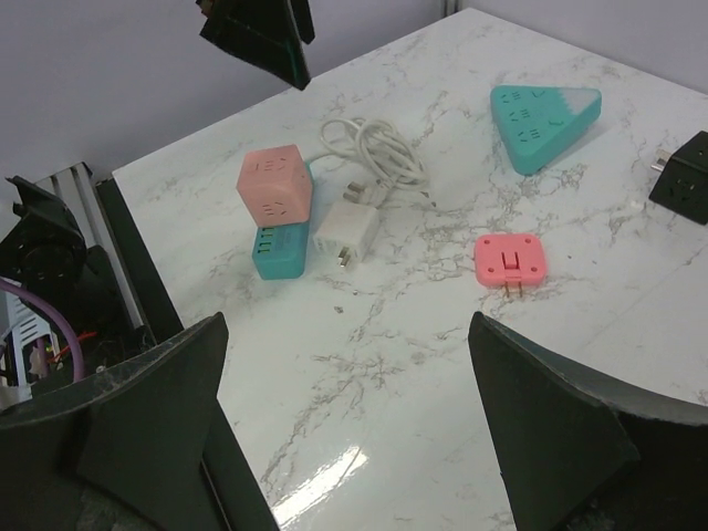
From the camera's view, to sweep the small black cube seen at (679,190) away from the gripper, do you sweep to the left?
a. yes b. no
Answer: b. no
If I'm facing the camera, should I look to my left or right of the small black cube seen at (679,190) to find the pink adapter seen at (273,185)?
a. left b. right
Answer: b. right
